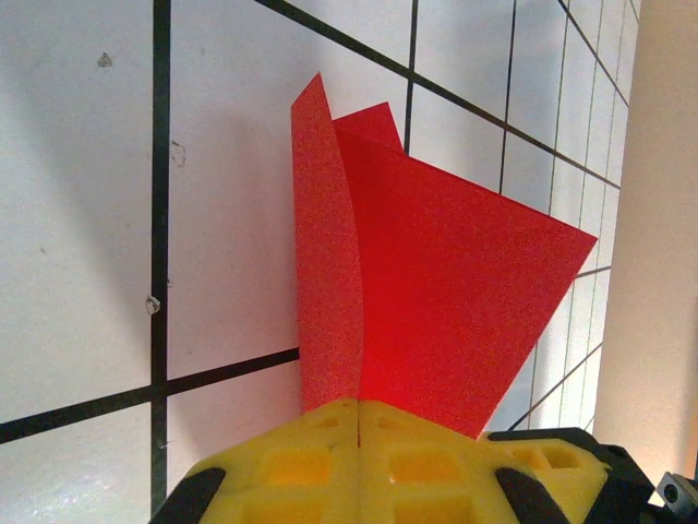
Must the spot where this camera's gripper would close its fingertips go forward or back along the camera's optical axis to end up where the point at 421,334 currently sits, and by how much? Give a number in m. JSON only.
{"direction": "forward", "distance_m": 0.027}

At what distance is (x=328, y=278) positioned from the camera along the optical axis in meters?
0.099

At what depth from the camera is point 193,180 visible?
104 millimetres

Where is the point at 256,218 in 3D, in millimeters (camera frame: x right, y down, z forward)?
(-25, -13, 119)

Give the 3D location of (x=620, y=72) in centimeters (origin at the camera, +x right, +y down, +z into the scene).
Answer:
(30.2, -21.2, 47.3)

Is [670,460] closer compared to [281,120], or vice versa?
[281,120]

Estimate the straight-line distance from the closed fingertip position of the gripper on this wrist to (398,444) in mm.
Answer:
23

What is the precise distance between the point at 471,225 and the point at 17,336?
103 mm

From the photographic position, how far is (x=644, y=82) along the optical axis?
573 mm

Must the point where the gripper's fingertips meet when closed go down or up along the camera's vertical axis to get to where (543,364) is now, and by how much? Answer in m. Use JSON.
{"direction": "down", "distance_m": 0.048}

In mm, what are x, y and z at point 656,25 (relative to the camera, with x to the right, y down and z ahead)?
(407, -314, 564)

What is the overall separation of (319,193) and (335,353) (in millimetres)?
37

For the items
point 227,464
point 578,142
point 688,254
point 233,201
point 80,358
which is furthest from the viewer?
point 688,254

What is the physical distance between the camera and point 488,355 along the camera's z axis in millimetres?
123

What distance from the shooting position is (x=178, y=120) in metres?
0.099

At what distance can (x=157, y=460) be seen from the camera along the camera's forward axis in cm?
10.4

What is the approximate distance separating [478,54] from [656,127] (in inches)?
19.93

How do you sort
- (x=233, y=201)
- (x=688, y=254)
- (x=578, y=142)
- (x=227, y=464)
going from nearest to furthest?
(x=227, y=464), (x=233, y=201), (x=578, y=142), (x=688, y=254)

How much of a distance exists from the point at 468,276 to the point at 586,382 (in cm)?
48.0

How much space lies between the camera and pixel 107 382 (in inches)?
3.67

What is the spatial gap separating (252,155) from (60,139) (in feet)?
0.149

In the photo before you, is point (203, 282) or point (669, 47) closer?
point (203, 282)

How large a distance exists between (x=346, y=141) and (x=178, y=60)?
43mm

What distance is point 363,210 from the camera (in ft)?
0.372

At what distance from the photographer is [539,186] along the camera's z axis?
0.299 metres

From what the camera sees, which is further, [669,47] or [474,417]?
[669,47]

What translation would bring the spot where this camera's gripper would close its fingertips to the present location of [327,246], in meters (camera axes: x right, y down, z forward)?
(-0.006, -0.038, 0.003)
